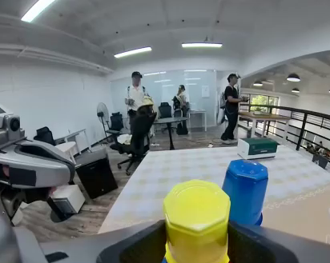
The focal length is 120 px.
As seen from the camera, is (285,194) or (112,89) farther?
(112,89)

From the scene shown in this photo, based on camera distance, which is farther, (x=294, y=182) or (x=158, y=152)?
(x=158, y=152)

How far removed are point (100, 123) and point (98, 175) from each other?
3670 mm

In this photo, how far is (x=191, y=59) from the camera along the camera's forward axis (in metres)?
4.204

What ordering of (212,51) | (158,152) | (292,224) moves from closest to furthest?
1. (292,224)
2. (158,152)
3. (212,51)

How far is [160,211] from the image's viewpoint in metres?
0.243

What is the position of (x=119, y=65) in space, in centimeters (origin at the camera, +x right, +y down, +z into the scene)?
(-183.0, -262.9, 480.7)

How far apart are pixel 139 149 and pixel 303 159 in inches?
74.92

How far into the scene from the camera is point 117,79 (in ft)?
16.304

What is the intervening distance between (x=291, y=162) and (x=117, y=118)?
506.1 centimetres

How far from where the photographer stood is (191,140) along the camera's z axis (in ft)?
10.555

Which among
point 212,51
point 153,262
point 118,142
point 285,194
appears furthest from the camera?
point 212,51

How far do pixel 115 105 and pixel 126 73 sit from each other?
4.284 feet

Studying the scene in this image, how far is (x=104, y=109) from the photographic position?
436.7 centimetres

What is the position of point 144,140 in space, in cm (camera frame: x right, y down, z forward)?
(-32.4, 13.3, 197.7)

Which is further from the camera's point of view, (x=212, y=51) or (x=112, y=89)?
(x=112, y=89)

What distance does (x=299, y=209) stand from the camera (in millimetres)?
129

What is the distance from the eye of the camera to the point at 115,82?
5.014 metres

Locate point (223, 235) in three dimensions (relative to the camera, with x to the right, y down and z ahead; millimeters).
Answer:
(42, 81, 65)

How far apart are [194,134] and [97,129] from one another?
138.09 inches

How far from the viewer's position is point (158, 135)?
14.159 ft

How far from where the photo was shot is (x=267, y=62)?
2.516 meters

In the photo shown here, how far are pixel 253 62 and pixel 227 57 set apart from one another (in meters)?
0.974
